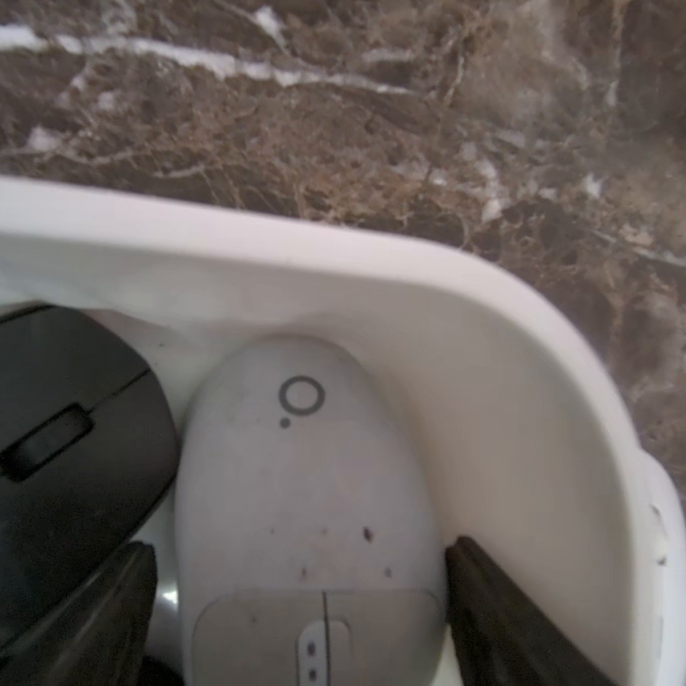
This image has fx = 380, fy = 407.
Aiming the tool tip at the white mouse at pixel column 302, row 474 without moving forward requires 0cm right and 3cm up.
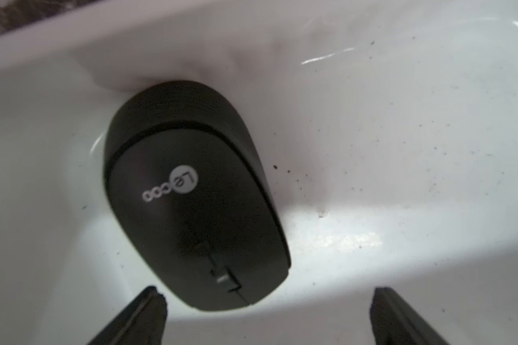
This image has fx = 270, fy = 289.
Aiming the tool tip at the black mouse at pixel column 192, row 197 without moving forward requires 3cm left and 3cm up.
